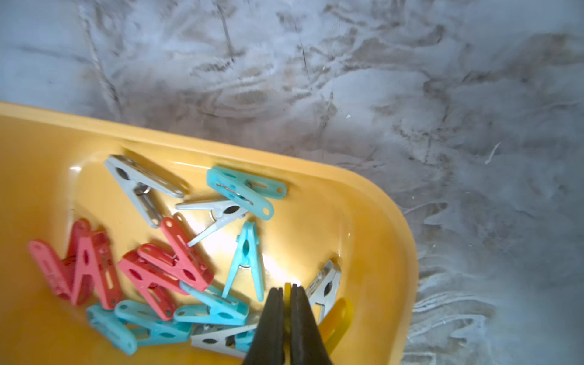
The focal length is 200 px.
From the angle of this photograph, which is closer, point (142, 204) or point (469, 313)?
point (142, 204)

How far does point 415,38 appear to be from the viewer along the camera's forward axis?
0.144 metres

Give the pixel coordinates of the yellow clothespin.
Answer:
[337, 317]

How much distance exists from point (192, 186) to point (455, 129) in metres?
0.200

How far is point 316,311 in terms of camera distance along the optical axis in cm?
16.2

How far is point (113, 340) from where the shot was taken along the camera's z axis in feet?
0.486

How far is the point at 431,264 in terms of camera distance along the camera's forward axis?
0.163 meters

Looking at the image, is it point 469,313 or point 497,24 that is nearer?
point 497,24

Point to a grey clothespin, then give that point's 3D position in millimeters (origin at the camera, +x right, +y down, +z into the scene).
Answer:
(326, 284), at (28, 70, 151)

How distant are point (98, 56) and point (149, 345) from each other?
0.670ft

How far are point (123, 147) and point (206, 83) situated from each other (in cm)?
7.6

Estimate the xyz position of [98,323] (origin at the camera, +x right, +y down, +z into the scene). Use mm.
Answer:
(-142, 99, 153)

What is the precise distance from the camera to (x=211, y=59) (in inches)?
5.81

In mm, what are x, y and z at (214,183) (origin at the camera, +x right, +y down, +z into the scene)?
(-51, 1, 142)

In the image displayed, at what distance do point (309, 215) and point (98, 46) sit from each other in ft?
0.629

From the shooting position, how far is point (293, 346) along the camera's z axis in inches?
2.47

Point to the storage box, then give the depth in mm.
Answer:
[395,240], 99 mm

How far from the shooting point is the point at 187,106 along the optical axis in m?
0.152

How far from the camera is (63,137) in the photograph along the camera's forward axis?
0.137m
